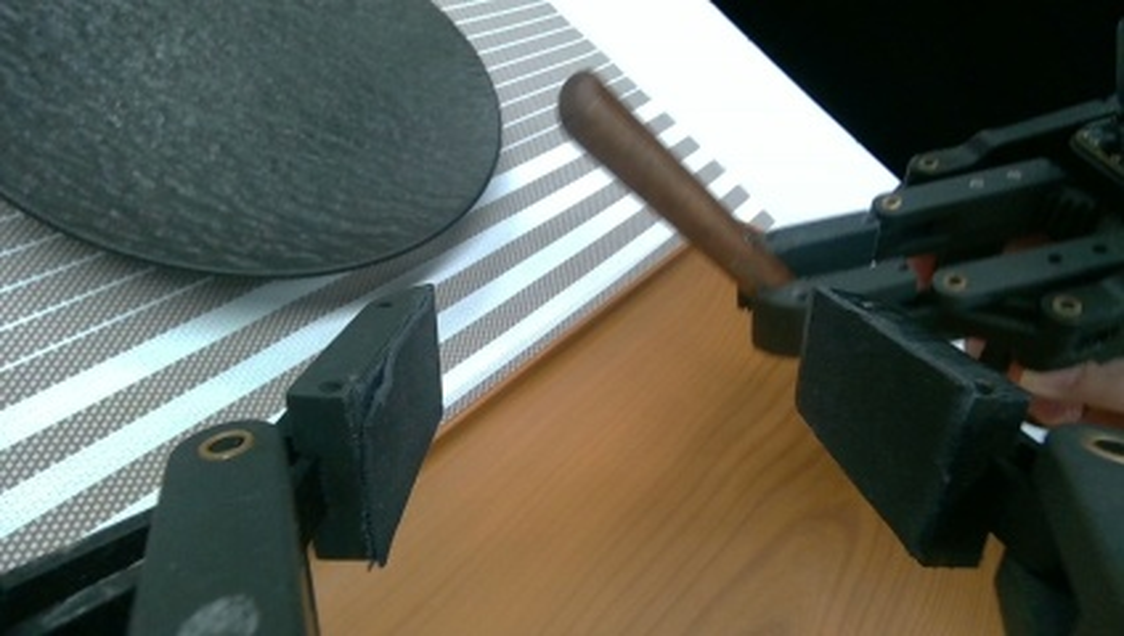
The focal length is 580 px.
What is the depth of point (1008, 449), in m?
0.069
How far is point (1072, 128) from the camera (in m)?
0.165
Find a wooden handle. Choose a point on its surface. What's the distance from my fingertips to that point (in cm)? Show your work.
Where the fingertips would meet: pixel (610, 356), depth ≈ 11.4 cm
Wooden handle: pixel (603, 125), depth ≈ 11.5 cm
Forward = object depth − fingertip depth = 11.5 − 11.4 = 0.1 cm
Right of the fingertips ≈ -0.1 cm
Down from the fingertips ≈ -4.6 cm
Straight-line distance = √(forward² + right² + down²) = √(0.1² + (-0.1)² + (-4.6)²) = 4.6 cm
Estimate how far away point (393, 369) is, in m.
0.081
